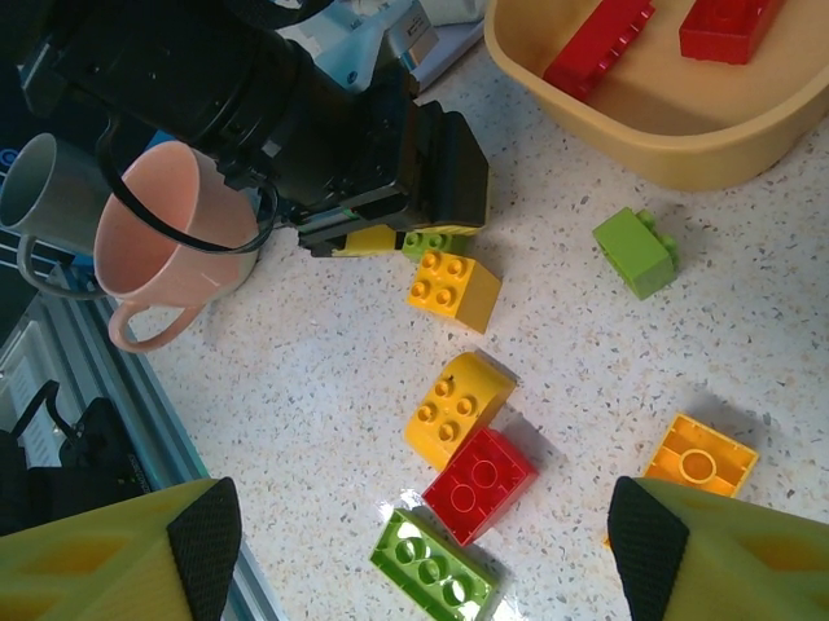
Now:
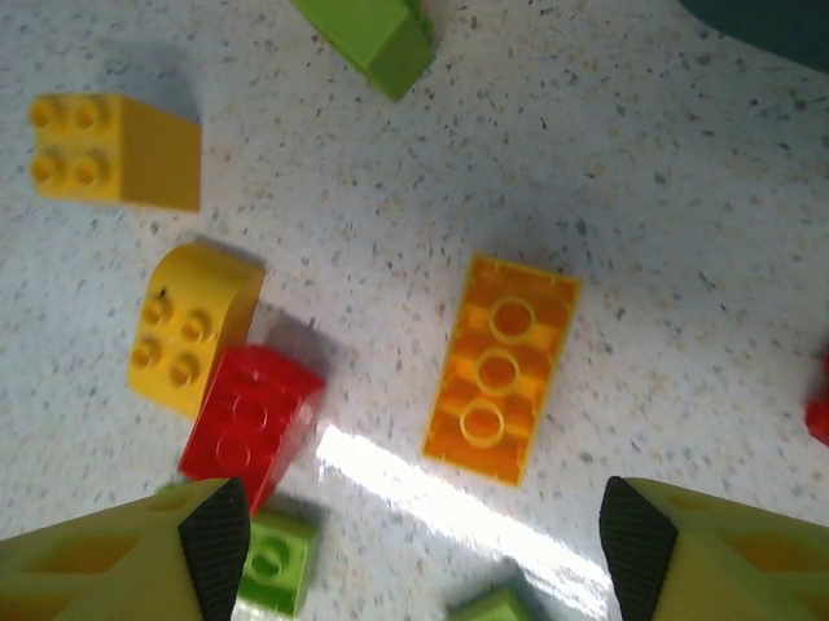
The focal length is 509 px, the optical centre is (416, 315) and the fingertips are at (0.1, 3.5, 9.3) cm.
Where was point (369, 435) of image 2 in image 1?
[559, 524]
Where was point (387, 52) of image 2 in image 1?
[647, 272]
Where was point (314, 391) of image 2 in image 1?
[530, 476]
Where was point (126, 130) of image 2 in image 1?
[470, 279]
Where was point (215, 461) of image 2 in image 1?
[449, 500]
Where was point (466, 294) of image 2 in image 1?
[665, 439]
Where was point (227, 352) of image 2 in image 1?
[482, 429]
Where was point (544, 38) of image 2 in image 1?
[761, 283]
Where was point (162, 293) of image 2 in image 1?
[450, 378]
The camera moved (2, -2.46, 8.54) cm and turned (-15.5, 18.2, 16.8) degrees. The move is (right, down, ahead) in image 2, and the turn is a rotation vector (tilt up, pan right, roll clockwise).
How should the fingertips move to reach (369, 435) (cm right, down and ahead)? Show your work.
In image 1: (559, 524)
Lens distortion: small
Without the rotation = (559, 524) rotated by (15.5, -18.2, -16.8) degrees = (421, 349)
Shift in y = 349 - 435 = -86 px
Pixels from centre = 349 - 315 = 34 px
Depth = (focal length * move down - pixels from centre * move ahead) / shift = (509 * (-2.46) - 34 * 8.54) / (-86) = (-1252.14 - 290.36) / (-86) = -1542.5 / (-86) = 17.9 cm
Right of the camera = (x - centre x) * depth / focal length = (369 - 416) * 17.9 / 509 = -1.7 cm
Down from the camera = (y - centre y) * depth / focal length = (435 - 315) * 17.9 / 509 = 4.2 cm
Offset = (right, down, depth) - fingertips = (-1.7, 4.2, 17.9) - (0.1, 3.5, 9.3) = (-1.8, 0.7, 8.6) cm
Is that point where the fingertips would close? no
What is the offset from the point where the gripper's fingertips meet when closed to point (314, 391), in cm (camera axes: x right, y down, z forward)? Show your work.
In image 1: (530, 476)
Lens distortion: small
Without the rotation = (530, 476) rotated by (15.5, -18.2, -16.8) degrees = (386, 318)
Shift in y = 318 - 391 = -73 px
Pixels from centre = 318 - 315 = 3 px
Depth = (focal length * move down - pixels from centre * move ahead) / shift = (509 * (-2.46) - 3 * 8.54) / (-73) = (-1252.14 - 25.62) / (-73) = -1277.76 / (-73) = 17.5 cm
Right of the camera = (x - centre x) * depth / focal length = (314 - 416) * 17.5 / 509 = -3.5 cm
Down from the camera = (y - centre y) * depth / focal length = (391 - 315) * 17.5 / 509 = 2.6 cm
Offset = (right, down, depth) - fingertips = (-3.5, 2.6, 17.5) - (0.1, 3.5, 9.3) = (-3.6, -0.9, 8.2) cm
Is that point where the fingertips would close? no
